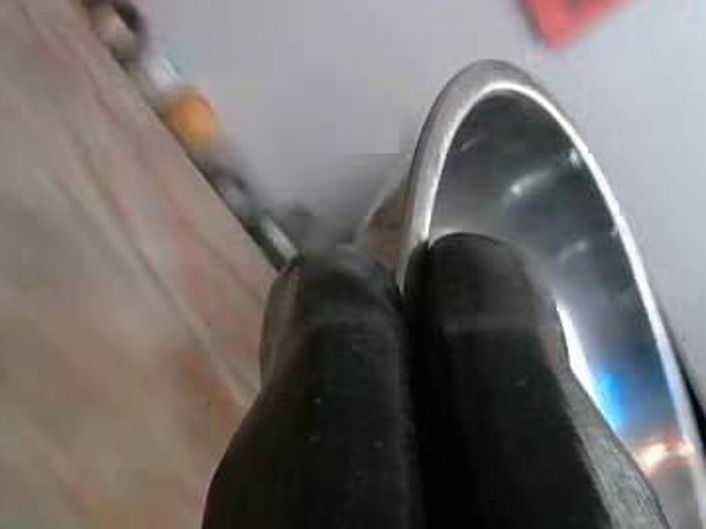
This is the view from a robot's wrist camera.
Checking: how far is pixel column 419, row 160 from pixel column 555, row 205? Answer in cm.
approximately 9.1 centimeters
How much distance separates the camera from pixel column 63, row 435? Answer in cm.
approximately 33.3 centimeters
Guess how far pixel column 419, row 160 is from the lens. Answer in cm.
approximately 11.5 centimeters
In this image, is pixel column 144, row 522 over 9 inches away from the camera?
yes
